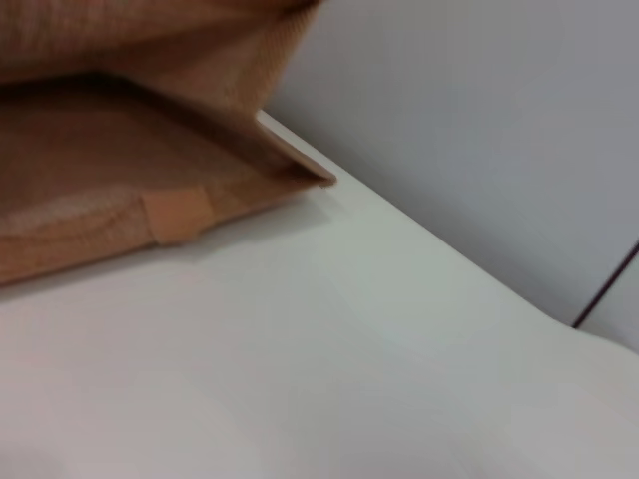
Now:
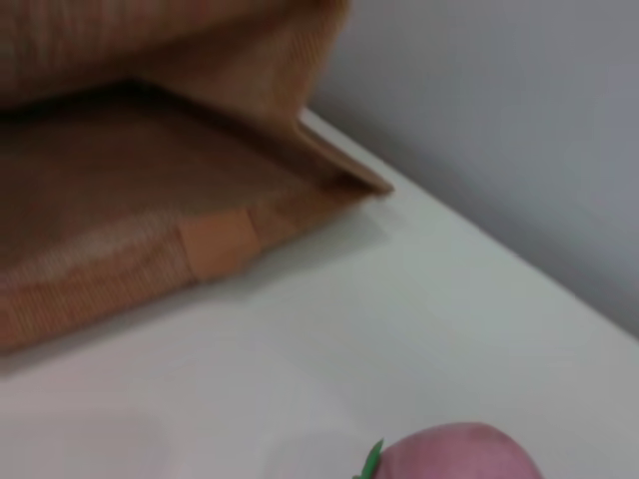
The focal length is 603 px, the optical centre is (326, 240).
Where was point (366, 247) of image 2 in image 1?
[311, 227]
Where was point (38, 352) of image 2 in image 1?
[8, 293]
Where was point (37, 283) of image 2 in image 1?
[7, 235]
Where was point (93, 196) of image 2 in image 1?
[60, 166]
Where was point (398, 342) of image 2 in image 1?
[336, 305]
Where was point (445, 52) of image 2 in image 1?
[387, 62]
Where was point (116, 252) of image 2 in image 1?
[81, 215]
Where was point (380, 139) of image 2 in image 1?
[327, 139]
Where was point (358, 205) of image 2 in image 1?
[305, 191]
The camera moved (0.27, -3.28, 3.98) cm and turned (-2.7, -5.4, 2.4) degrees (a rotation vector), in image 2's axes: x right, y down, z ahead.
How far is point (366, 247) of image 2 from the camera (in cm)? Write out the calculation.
Match in image 1: (311, 227)
Lens distortion: small
Without the rotation = (311, 227) rotated by (2.7, 5.4, -2.4) degrees = (367, 198)
Disparity in y = 198 − 247 = -49 px
Pixels from centre = 198 − 240 = -42 px
Depth = (focal length × move down − pixels from centre × move ahead) ÷ disparity = (603 × (-3.28) − (-42) × 3.98) ÷ (-49) = (-1977.84 − (-167.16)) ÷ (-49) = -1810.68 ÷ (-49) = 37.0 cm
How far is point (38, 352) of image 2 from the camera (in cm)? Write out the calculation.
Match in image 1: (8, 293)
Lens distortion: small
Without the rotation = (8, 293) rotated by (2.7, 5.4, -2.4) degrees = (80, 274)
Disparity in y = 274 − 352 = -78 px
Pixels from centre = 274 − 240 = 34 px
Depth = (focal length × move down − pixels from centre × move ahead) ÷ disparity = (603 × (-3.28) − 34 × 3.98) ÷ (-78) = (-1977.84 − 135.32) ÷ (-78) = -2113.16 ÷ (-78) = 27.1 cm
